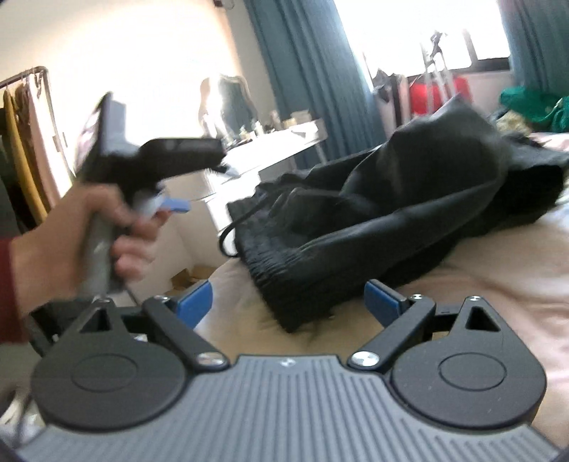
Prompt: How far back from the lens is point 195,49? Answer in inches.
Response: 60.8 in

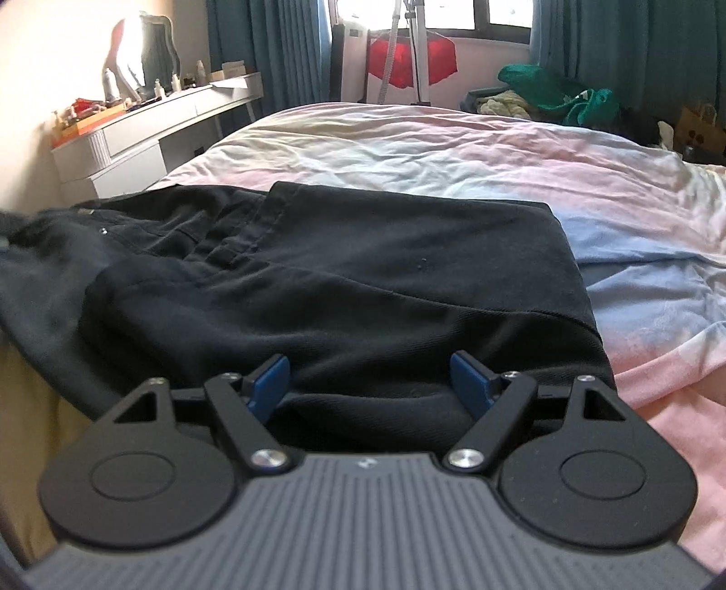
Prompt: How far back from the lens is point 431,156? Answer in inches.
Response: 18.8 in

